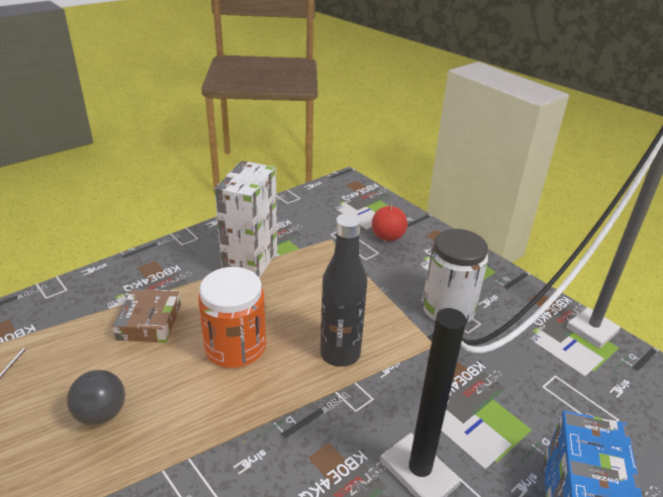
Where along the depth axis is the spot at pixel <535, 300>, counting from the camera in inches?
26.6 inches
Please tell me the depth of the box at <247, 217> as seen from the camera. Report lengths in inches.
35.4 inches
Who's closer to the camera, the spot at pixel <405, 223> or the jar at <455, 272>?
the jar at <455, 272>
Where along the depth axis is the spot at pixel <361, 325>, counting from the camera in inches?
31.7 inches
